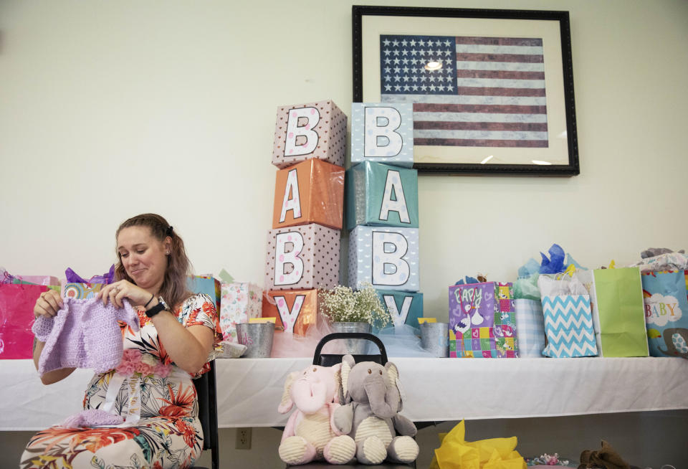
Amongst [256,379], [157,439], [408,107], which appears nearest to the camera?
[157,439]

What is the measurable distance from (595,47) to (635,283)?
5.41 feet

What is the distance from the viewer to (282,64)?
10.2ft

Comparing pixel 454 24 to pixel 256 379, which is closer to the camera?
pixel 256 379

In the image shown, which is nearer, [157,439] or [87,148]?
[157,439]

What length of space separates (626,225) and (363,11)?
1.94 meters

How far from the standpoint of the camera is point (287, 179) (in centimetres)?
272

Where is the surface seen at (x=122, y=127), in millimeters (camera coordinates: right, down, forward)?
(-1224, -593, 3008)

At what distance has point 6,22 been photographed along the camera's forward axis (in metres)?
3.06

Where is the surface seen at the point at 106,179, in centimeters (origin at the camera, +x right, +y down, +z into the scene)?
(-128, -30, 294)

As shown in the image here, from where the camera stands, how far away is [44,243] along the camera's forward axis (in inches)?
112

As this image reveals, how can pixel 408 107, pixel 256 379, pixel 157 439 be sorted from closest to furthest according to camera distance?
pixel 157 439 → pixel 256 379 → pixel 408 107

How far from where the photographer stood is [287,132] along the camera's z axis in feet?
9.05

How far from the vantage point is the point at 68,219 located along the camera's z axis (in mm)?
2875

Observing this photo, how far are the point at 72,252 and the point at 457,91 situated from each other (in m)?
2.27

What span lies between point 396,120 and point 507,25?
1074mm

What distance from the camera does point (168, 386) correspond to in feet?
5.33

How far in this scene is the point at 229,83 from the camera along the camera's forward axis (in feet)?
10.1

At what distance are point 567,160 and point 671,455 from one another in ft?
5.39

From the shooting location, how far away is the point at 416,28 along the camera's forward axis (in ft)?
10.3

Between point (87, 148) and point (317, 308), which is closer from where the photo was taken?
point (317, 308)

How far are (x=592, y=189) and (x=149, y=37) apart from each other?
268cm

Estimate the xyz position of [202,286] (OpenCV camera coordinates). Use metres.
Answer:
(-0.62, 0.23, 2.38)
